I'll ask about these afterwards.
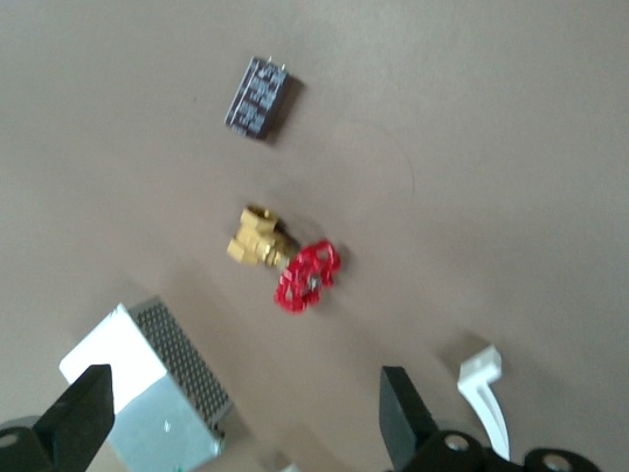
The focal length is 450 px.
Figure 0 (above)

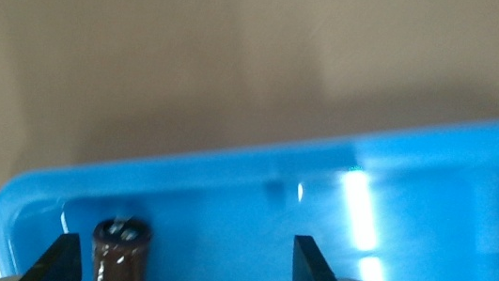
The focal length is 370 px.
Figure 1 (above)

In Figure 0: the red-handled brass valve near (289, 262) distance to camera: 28.5 centimetres.
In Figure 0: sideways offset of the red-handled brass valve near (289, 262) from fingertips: 1.9 centimetres right.
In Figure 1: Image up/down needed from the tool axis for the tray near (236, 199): Up.
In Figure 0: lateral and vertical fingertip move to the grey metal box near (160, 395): 7.5 centimetres left / 8.3 centimetres down.
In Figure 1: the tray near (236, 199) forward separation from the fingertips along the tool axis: 2.4 centimetres.
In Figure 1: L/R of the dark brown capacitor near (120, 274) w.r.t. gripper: Left.
